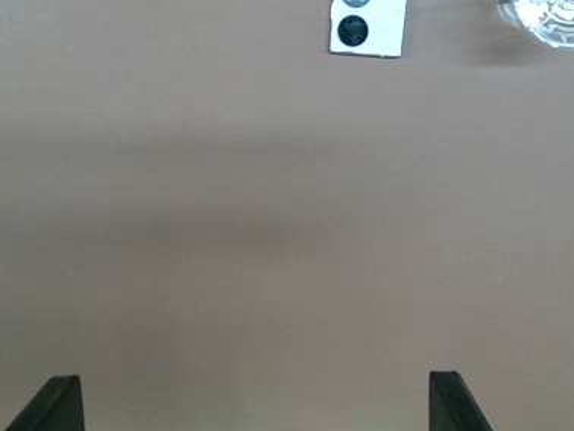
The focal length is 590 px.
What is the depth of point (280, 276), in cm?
68.7
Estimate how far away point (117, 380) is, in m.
0.739
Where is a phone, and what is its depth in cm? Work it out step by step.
Position in the image: (368, 12)
Edge pixels: (330, 9), (404, 15)
Size in the image = √((404 − 330)² + (15 − 9)²) = 74 px
Actual size ≈ 7.7 cm
Depth = focal length × actual size / size in the image = 590 × 7.7 / 74 = 61.4 cm
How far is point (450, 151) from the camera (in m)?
0.636
